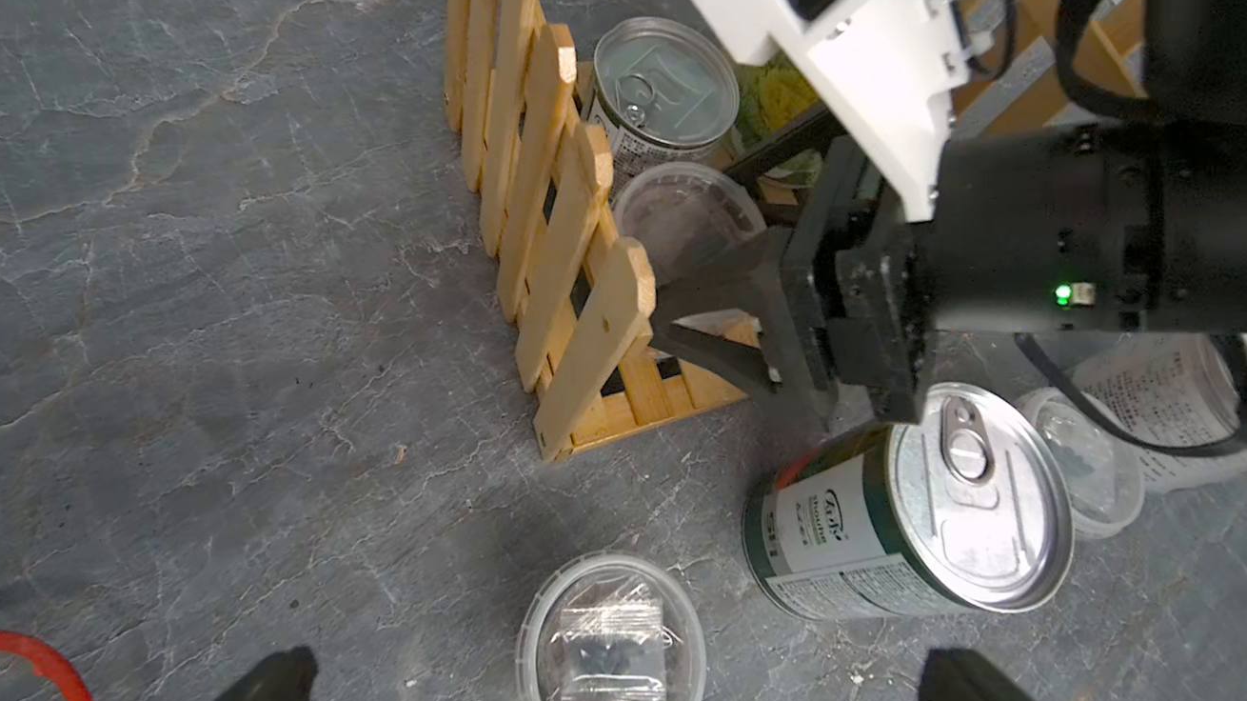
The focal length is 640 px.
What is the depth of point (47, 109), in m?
0.315
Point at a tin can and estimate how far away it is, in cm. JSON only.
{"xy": [915, 521], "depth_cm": 21.5}
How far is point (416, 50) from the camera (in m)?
0.384
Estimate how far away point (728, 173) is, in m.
0.271
